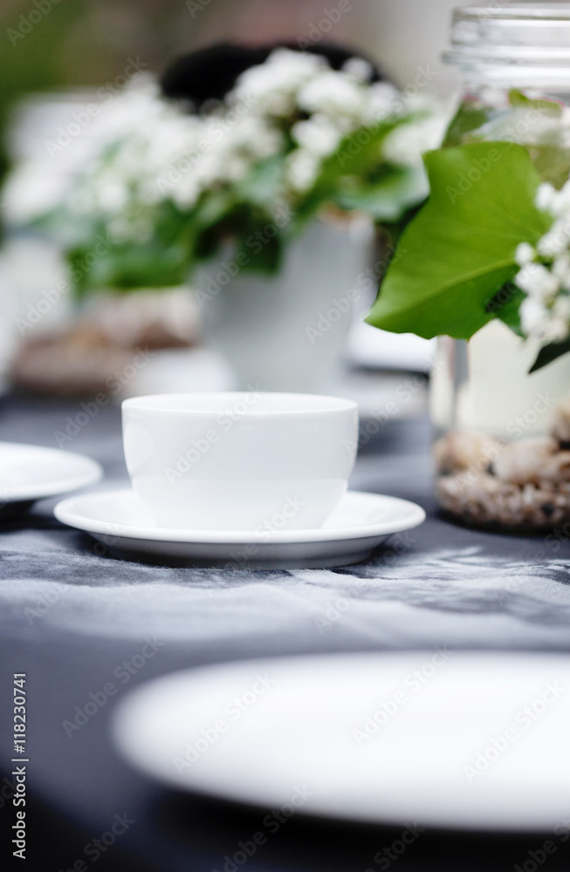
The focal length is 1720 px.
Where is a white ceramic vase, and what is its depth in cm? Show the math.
Location: (288, 308)
Edge pixels: (227, 360), (372, 236)
Span in pixels = sqrt((372 - 227)^2 + (360 - 236)^2) = 191 px
Real span: about 12.0 cm
Distance from the camera = focal length * real span / span in pixels = 1720 * 12.0 / 191 = 108.1 cm
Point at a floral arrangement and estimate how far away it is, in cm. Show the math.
Location: (242, 169)
Edge pixels: (43, 225), (441, 110)
Span in pixels = sqrt((441 - 43)^2 + (225 - 110)^2) = 414 px
Real span: about 26.2 cm
Distance from the camera = focal length * real span / span in pixels = 1720 * 26.2 / 414 = 108.9 cm
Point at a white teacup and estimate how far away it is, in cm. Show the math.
Location: (239, 458)
Edge pixels: (126, 456), (353, 459)
Span in pixels = sqrt((353 - 126)^2 + (459 - 456)^2) = 227 px
Real span: about 9.7 cm
Distance from the camera = focal length * real span / span in pixels = 1720 * 9.7 / 227 = 73.5 cm
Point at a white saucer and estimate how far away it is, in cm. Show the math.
Location: (243, 544)
Edge pixels: (57, 515), (415, 526)
Span in pixels = sqrt((415 - 57)^2 + (526 - 515)^2) = 358 px
Real span: about 15.2 cm
Distance from the camera = focal length * real span / span in pixels = 1720 * 15.2 / 358 = 73.0 cm
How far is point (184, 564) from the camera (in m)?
0.727
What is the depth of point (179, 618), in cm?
66.1
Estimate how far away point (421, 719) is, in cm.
60.4
